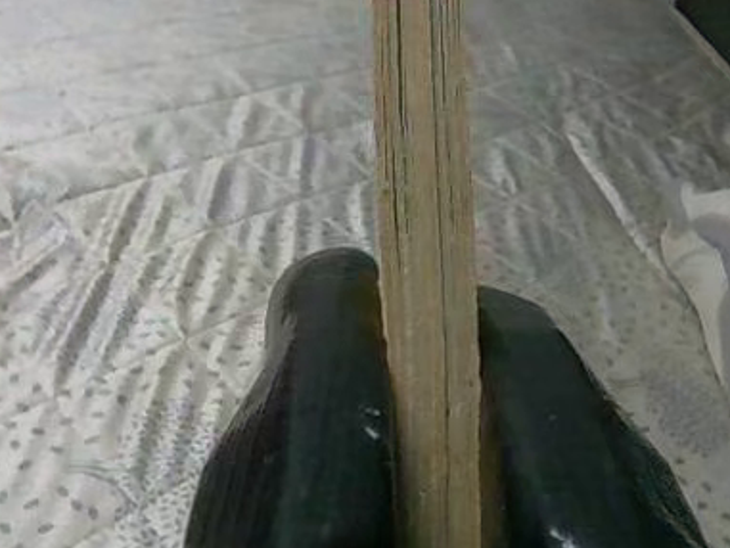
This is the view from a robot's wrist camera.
> Is point (x=140, y=154) nearer than 500mm to the camera or not? Yes or no?
No.
> How far is point (x=41, y=92) from me, looking through this camera?
784mm.
> What depth would a depth sensor at the camera report for point (x=412, y=433)?
66mm.
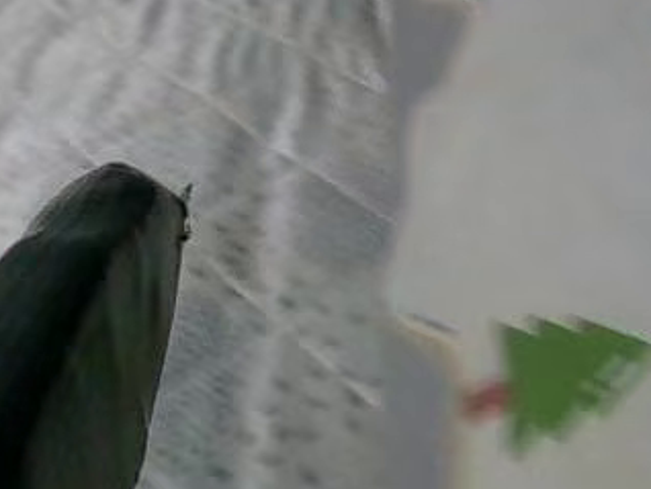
> Is point (x=473, y=442) nearer than 400mm to the camera or not? Yes or no?
Yes.
> How far is point (x=107, y=248) from me, looking through this camera?
77mm.
> What depth would a depth sensor at the camera report for point (x=521, y=326)?
252mm.
